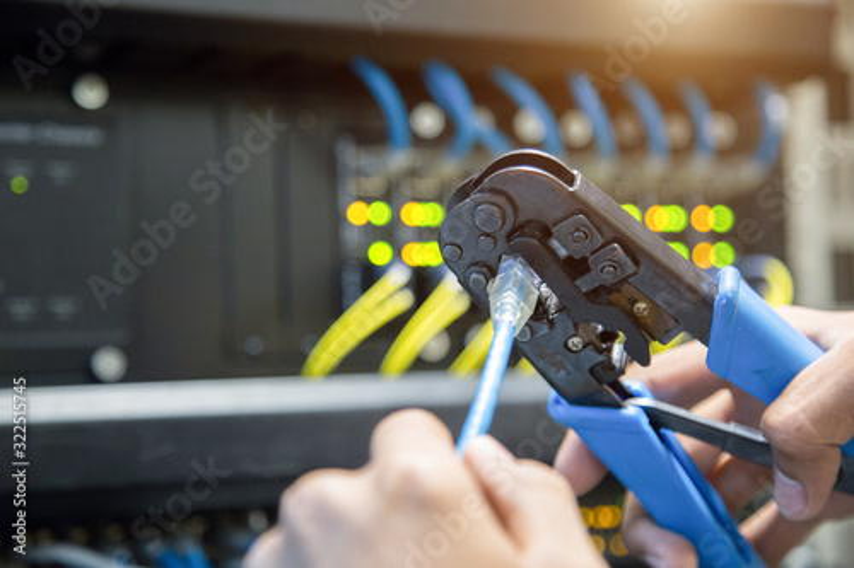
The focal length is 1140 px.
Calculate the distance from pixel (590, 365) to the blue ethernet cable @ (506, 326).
around 73mm
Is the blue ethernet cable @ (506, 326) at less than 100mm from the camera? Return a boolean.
false
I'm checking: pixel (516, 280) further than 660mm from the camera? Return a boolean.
false
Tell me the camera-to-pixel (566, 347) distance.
around 355mm
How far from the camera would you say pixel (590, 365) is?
around 360mm
